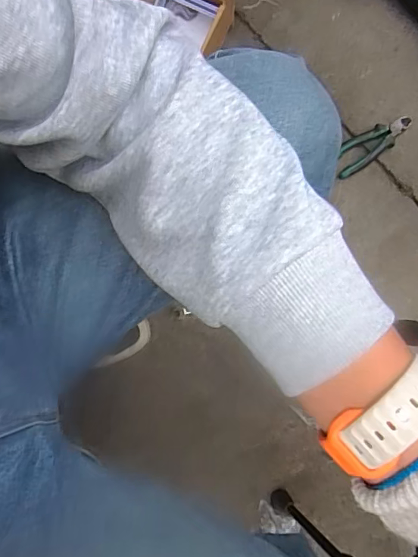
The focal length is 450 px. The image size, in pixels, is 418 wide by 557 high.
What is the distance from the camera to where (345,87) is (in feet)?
2.557

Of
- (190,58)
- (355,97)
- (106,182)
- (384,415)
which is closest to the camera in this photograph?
(384,415)

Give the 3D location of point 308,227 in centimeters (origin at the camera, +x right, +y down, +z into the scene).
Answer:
(4.8, -2.4, 21.4)

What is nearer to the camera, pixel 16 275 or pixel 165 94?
pixel 165 94

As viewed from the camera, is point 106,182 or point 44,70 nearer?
point 44,70

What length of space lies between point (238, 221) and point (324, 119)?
0.449 feet

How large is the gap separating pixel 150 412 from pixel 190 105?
0.546 m

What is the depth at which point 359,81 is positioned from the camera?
2.525 feet

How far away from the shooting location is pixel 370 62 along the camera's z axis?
0.772 meters

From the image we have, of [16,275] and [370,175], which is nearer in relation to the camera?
[16,275]

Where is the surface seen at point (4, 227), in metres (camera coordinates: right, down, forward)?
(-0.148, -0.038, 0.341)

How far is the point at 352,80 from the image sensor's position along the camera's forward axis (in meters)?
0.776

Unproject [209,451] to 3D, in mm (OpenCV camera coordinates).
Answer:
(2, 241, 652)

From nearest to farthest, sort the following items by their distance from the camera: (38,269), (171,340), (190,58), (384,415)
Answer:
(384,415), (190,58), (38,269), (171,340)

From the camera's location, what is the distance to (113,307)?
0.363 metres

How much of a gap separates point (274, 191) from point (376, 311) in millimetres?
77

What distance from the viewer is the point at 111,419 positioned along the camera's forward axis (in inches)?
27.08

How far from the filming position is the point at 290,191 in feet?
0.713

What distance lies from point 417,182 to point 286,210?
0.618 metres

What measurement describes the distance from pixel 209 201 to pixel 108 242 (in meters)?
0.132

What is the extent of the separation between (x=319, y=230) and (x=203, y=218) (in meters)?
0.057

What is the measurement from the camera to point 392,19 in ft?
2.604

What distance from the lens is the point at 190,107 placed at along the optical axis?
0.717 feet
